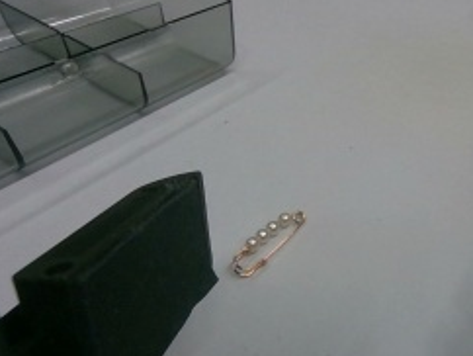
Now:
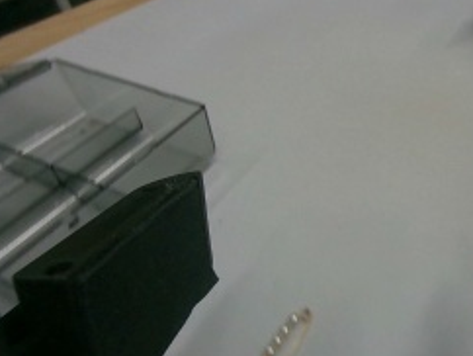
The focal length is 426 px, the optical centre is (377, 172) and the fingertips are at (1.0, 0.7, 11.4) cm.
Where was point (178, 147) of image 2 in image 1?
[195, 51]
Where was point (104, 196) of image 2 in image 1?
[112, 73]
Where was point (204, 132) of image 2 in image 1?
[226, 28]
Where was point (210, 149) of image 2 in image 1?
[228, 55]
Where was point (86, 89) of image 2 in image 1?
out of view
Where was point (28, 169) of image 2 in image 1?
[37, 33]
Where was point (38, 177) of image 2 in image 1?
[45, 42]
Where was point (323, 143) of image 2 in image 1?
[348, 75]
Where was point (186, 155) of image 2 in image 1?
[201, 59]
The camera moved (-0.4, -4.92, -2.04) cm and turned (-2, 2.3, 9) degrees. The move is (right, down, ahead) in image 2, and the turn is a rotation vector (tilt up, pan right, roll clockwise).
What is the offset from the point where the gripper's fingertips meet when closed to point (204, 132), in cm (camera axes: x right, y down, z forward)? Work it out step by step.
Match in image 1: (226, 28)
Lens distortion: small
With the camera's turn undone = (226, 28) rotated by (2, -2.3, -9) degrees = (182, 36)
Parallax in y = 36 - 132 = -96 px
Pixels from centre = 36 - 172 = -136 px
Depth = (focal length × move down - pixels from centre × move ahead) / parallax = (426 × (-4.92) - (-136) × (-2.04)) / (-96) = (-2095.92 - 277.44) / (-96) = -2373.36 / (-96) = 24.7 cm
Right of the camera = (x - centre x) × depth / focal length = (204 - 377) × 24.7 / 426 = -10.0 cm
Down from the camera = (y - centre y) × depth / focal length = (132 - 172) × 24.7 / 426 = -2.3 cm
Offset = (right, down, depth) - fingertips = (-10.0, -2.3, 24.7) - (1.0, 0.7, 11.4) = (-11.0, -3.0, 13.3) cm
Would the fingertips close on that exact spot? no
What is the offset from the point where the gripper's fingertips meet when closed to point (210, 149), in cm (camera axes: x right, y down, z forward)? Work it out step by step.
Match in image 1: (228, 55)
Lens distortion: small
With the camera's turn undone = (228, 55) rotated by (2, -2.3, -9) degrees = (189, 64)
Parallax in y = 64 - 149 = -85 px
Pixels from centre = 64 - 172 = -108 px
Depth = (focal length × move down - pixels from centre × move ahead) / parallax = (426 × (-4.92) - (-108) × (-2.04)) / (-85) = (-2095.92 - 220.32) / (-85) = -2316.24 / (-85) = 27.2 cm
Right of the camera = (x - centre x) × depth / focal length = (210 - 377) × 27.2 / 426 = -10.7 cm
Down from the camera = (y - centre y) × depth / focal length = (149 - 172) × 27.2 / 426 = -1.5 cm
Offset = (right, down, depth) - fingertips = (-10.7, -1.5, 27.2) - (1.0, 0.7, 11.4) = (-11.7, -2.2, 15.8) cm
Would the fingertips close on that exact spot? no
